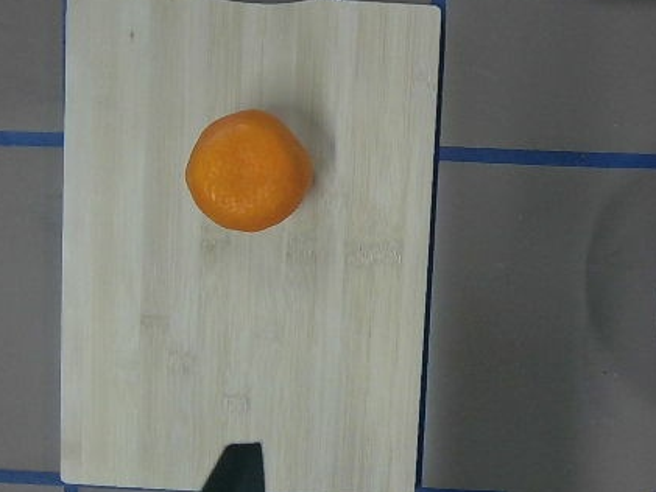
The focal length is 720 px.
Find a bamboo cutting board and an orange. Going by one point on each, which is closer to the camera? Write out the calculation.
Bamboo cutting board: at (212, 337), depth ≈ 48.9 cm
Orange: at (250, 170), depth ≈ 41.2 cm
Compare the depths: 41.2 < 48.9
Closer: orange
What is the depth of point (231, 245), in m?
0.484
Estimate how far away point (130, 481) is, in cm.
49.8
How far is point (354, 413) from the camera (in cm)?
49.2
